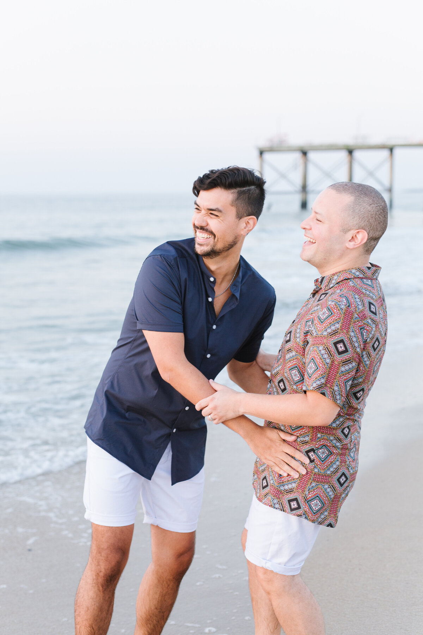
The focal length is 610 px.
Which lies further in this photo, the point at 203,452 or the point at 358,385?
the point at 203,452

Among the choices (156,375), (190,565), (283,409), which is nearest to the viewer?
(283,409)

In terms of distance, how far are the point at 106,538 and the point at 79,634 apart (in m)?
0.39

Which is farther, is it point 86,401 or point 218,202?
point 86,401

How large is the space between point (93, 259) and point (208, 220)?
18.2m

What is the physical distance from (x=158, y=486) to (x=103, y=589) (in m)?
0.46

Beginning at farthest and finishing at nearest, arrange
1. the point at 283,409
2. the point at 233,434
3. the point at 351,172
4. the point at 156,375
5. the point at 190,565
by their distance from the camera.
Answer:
the point at 351,172
the point at 233,434
the point at 190,565
the point at 156,375
the point at 283,409

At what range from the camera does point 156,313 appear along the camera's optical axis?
7.55 feet

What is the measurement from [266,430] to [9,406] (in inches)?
167

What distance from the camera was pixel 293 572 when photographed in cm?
214

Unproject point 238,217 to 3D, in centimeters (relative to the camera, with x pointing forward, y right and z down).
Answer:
(252, 11, -41)

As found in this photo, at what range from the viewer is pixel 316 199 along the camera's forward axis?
2.13 m

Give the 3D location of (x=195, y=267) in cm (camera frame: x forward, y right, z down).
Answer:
(249, -6, -21)

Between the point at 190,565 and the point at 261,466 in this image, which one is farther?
the point at 190,565

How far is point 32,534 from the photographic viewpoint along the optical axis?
365cm

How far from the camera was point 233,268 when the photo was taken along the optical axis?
2.60 metres

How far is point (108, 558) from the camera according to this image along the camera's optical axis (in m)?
2.38

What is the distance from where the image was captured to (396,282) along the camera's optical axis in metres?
13.2

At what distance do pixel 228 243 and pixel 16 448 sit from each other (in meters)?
3.18

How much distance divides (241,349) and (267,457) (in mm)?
698

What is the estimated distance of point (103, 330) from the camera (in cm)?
932

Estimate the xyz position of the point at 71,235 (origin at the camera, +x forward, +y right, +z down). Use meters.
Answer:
(28.25, -6.56, -3.84)

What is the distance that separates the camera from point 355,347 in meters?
1.93
